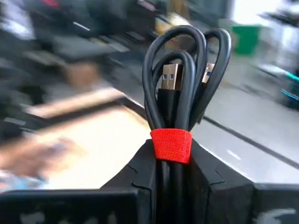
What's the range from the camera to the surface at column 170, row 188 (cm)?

8.3 cm

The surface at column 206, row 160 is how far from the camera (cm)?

7.7 cm

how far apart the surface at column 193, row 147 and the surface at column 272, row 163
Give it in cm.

179.1 cm

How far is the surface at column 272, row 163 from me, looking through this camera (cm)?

156.5 cm

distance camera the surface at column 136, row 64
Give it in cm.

379.1 cm

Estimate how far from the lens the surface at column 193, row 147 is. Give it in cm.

9.0 cm

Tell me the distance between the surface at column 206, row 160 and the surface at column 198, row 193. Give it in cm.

1.3 cm

